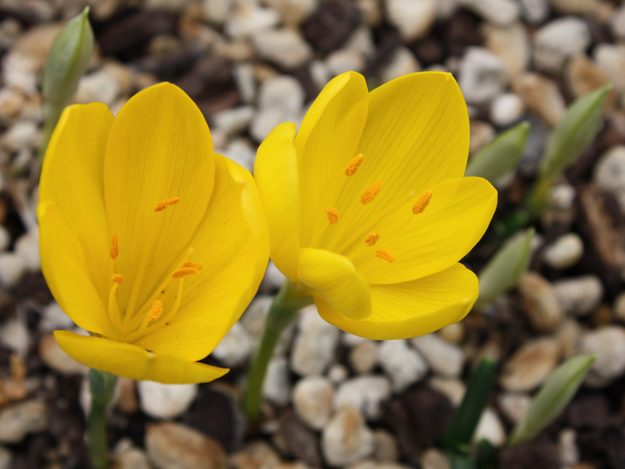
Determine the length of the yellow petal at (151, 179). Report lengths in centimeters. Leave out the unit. 3.4
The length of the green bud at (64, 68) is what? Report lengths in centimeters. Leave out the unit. 2.8
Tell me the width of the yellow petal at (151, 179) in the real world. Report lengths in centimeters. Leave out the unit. 1.6
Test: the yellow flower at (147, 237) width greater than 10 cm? nope
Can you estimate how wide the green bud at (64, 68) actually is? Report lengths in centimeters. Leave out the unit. 0.7
